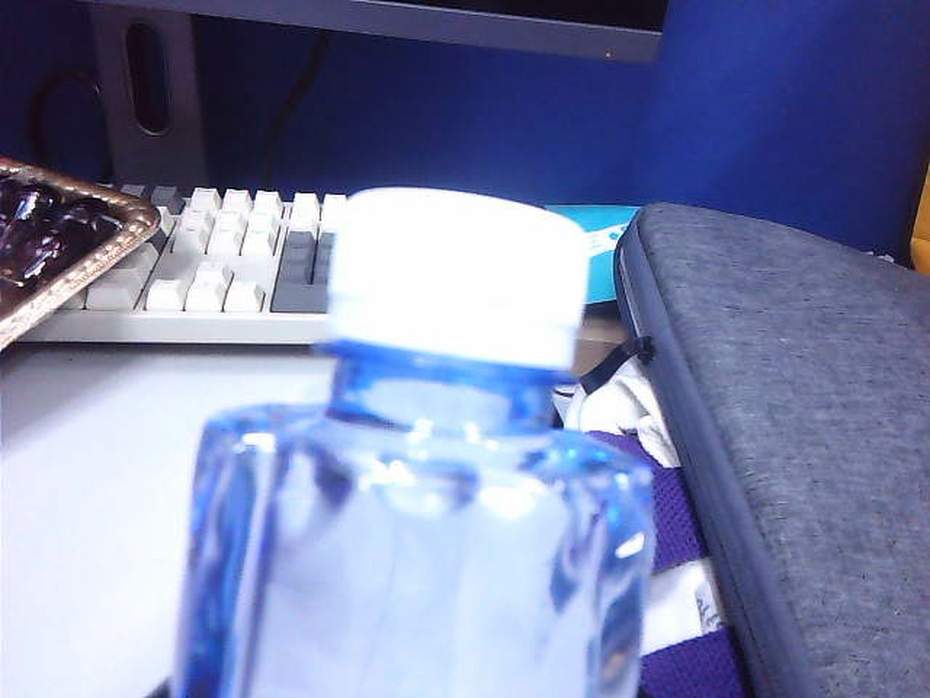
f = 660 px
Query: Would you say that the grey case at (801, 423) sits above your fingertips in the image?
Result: yes
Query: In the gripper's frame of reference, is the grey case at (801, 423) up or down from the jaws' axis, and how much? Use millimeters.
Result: down 51
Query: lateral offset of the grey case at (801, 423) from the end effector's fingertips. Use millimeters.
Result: right 112
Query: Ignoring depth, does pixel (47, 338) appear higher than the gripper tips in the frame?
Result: yes
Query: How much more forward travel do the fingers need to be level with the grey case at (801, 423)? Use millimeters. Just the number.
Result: 109
